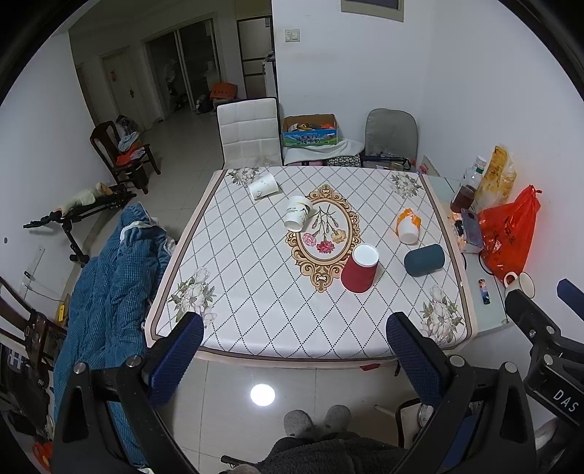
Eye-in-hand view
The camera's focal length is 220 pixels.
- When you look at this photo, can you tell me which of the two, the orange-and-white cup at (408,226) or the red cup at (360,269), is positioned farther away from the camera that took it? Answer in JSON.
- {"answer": "orange-and-white cup"}
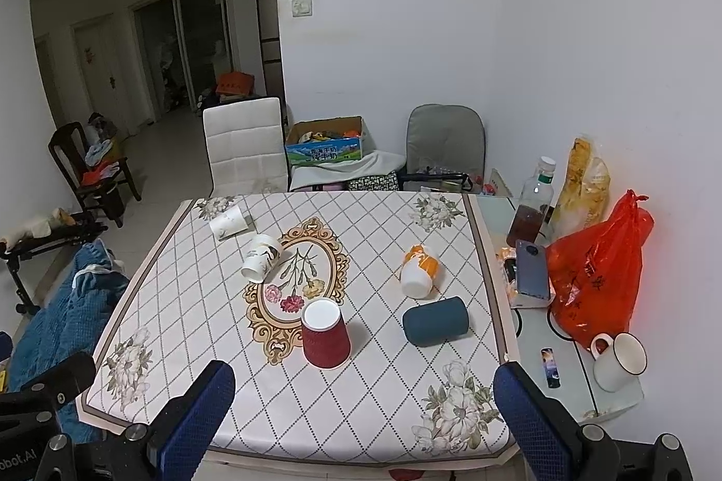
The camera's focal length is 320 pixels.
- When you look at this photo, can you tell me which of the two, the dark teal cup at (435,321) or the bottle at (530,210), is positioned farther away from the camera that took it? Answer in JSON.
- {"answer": "bottle"}
